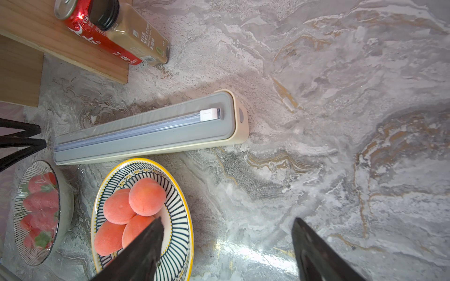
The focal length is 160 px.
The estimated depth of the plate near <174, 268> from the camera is 0.230 m.
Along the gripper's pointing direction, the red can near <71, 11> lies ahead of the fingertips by 0.186 m.
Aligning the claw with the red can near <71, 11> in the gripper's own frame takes 0.202 m left and 0.134 m up.
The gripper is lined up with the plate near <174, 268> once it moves 0.076 m left and 0.174 m down.
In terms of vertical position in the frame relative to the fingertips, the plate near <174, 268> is further down.
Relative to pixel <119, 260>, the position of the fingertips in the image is higher.
